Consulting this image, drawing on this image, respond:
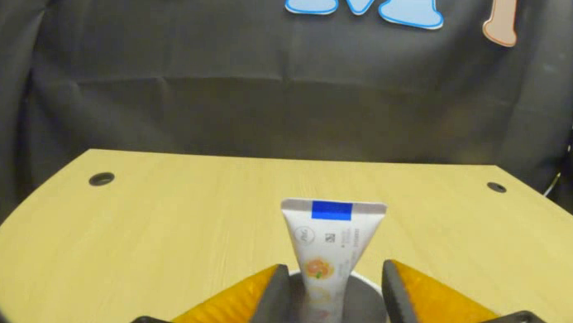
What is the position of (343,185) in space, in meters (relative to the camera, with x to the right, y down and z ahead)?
(0.107, 0.051, 0.491)

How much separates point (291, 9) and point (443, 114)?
1.516ft

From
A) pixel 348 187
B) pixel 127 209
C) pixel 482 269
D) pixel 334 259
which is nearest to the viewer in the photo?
pixel 334 259

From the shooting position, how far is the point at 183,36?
0.502 metres

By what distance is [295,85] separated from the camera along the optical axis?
553 millimetres

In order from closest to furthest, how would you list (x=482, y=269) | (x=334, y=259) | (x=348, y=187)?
(x=334, y=259), (x=482, y=269), (x=348, y=187)

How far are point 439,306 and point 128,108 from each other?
71.4cm

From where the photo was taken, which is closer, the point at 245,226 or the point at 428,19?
the point at 245,226

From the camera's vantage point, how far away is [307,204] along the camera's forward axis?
11.8 centimetres

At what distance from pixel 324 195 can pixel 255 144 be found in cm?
24.6

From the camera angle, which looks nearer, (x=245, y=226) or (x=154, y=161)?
(x=245, y=226)

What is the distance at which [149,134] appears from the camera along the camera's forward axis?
0.606m

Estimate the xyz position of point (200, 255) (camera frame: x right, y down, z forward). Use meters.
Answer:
(-0.107, 0.125, 0.289)

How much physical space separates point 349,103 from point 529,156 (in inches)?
24.11

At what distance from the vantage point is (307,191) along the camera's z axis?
1.508ft

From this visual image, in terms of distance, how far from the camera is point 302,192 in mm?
455

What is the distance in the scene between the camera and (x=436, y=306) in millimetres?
79

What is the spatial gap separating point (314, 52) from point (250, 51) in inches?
5.46

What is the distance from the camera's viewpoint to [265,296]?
0.108 metres

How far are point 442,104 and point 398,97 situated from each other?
0.126 metres

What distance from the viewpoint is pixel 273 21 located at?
491 mm

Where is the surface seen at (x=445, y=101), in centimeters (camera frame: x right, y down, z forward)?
(38.5, -17.1, 55.1)
